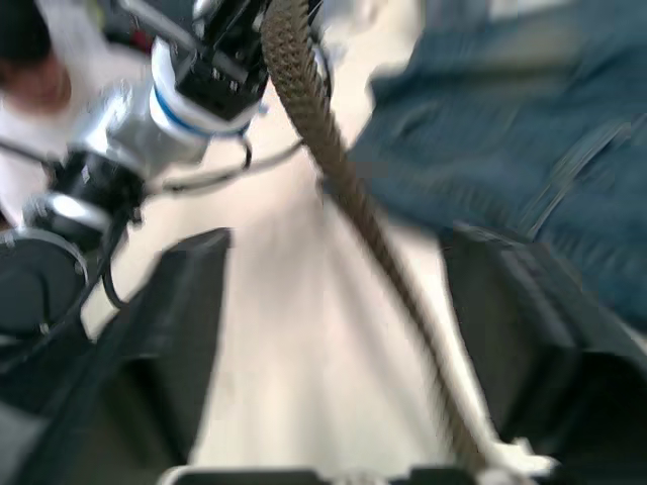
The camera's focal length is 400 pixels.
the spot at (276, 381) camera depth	0.278 meters
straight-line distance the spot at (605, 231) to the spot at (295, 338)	0.209 meters
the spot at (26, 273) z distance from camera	0.229 meters
